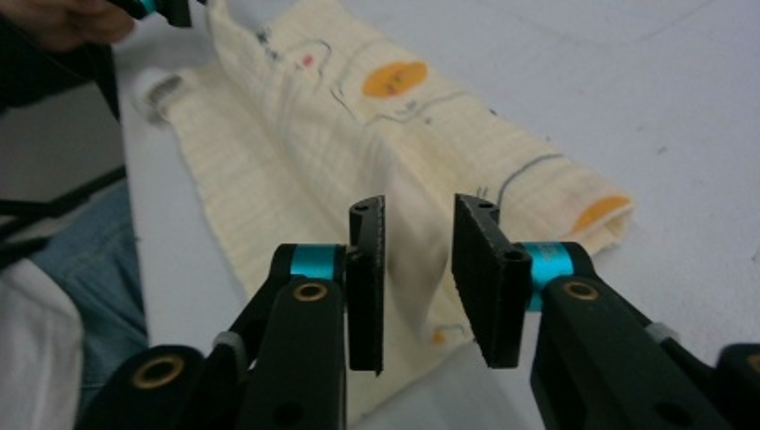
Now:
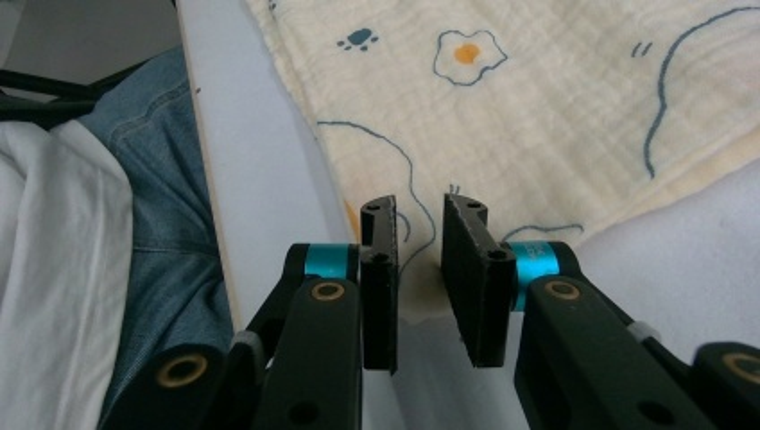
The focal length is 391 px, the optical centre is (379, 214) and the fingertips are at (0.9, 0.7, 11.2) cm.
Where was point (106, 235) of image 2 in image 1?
[53, 379]
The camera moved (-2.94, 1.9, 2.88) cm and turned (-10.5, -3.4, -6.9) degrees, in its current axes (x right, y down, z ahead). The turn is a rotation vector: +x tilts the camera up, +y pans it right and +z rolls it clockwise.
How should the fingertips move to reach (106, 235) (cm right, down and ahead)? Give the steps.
Same point in image 1: (53, 379)
Lens distortion: small
With the camera's turn undone = (53, 379) rotated by (10.5, 3.4, 6.9) degrees = (93, 260)
Parallax in y = 260 - 235 = 25 px
Pixels from centre = 260 - 214 = 46 px
Depth = (focal length × move down - pixels from centre × move ahead) / parallax = (391 × 1.9 - 46 × 2.88) / 25 = (742.9 - 132.48) / 25 = 610.42 / 25 = 24.4 cm
Right of the camera ≈ -17.2 cm
Down from the camera ≈ 1.3 cm
Offset = (right, down, depth) - fingertips = (-17.2, 1.3, 24.4) - (0.9, 0.7, 11.2) = (-18.1, 0.6, 13.2) cm
Between the fingers? no
